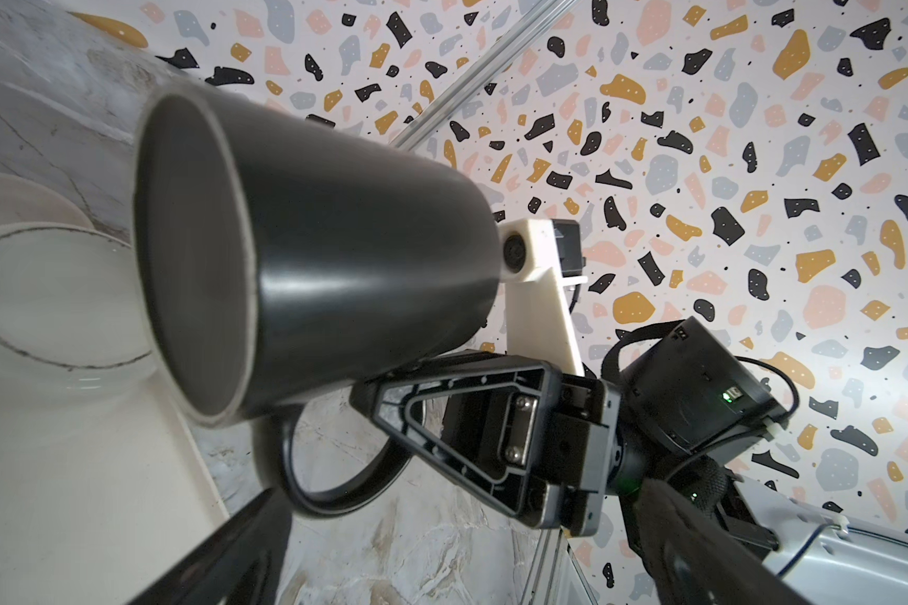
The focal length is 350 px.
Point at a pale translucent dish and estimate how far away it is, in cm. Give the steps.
Location: (55, 302)
Edge pixels: (62, 224), (62, 391)
Apparent size = 391 − 224 = 167 px
Actual size ≈ 7.6 cm
Depth = focal length × actual size ÷ apparent size = 350 × 7.6 ÷ 167 = 15.9 cm
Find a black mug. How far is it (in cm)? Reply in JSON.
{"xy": [317, 248], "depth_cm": 7.3}
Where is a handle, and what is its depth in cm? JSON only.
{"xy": [359, 485], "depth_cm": 12.8}
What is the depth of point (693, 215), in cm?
57.7
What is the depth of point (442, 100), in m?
0.674
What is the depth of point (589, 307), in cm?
63.9
